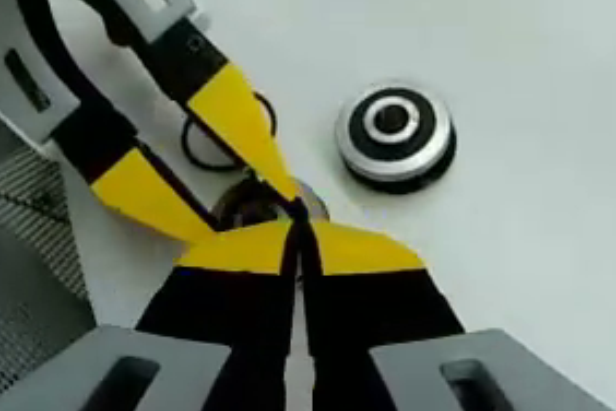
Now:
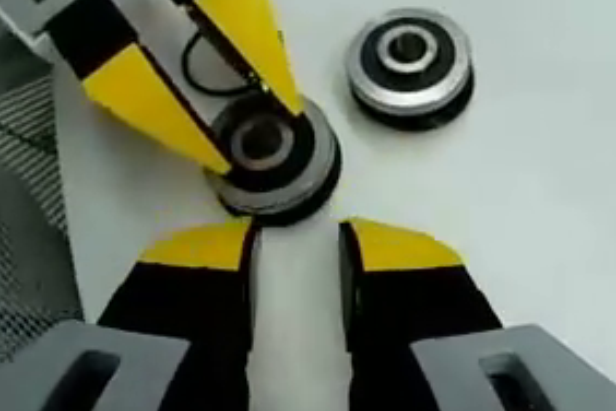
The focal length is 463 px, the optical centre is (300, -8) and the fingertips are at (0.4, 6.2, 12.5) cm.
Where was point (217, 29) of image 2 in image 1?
[214, 125]
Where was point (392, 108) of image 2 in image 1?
[380, 175]
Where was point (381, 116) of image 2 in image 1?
[370, 183]
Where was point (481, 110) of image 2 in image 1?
[464, 170]
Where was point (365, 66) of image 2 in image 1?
[354, 138]
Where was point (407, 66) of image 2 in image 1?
[392, 137]
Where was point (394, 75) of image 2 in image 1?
[380, 145]
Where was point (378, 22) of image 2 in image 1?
[363, 96]
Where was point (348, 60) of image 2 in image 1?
[337, 133]
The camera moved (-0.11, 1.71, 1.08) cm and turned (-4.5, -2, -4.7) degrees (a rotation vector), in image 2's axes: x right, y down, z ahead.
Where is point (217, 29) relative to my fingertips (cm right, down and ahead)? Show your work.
Match in image 1: (214, 125)
Lens distortion: too large to triangulate
Estimated depth ≈ 13.8 cm
Right of the camera = (x - centre x) · depth / focal length = (217 - 300) · 13.8 / 463 = -2.5 cm
Down from the camera = (y - centre y) · depth / focal length = (29 - (-8)) · 13.8 / 463 = 1.1 cm
Offset = (right, down, depth) - fingertips = (-2.5, 1.1, 13.8) - (0.4, 6.2, 12.5) = (-2.9, -5.1, 1.3) cm
Between the fingers? no
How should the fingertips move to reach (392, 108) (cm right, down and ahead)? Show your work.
Match in image 1: (380, 175)
Lens distortion: too large to triangulate
Estimated depth ≈ 13.9 cm
Right of the camera = (x - centre x) · depth / focal length = (392 - 300) · 13.9 / 463 = 2.8 cm
Down from the camera = (y - centre y) · depth / focal length = (108 - (-8)) · 13.9 / 463 = 3.5 cm
Offset = (right, down, depth) - fingertips = (2.8, 3.5, 13.9) - (0.4, 6.2, 12.5) = (2.4, -2.7, 1.4) cm
Between the fingers? no
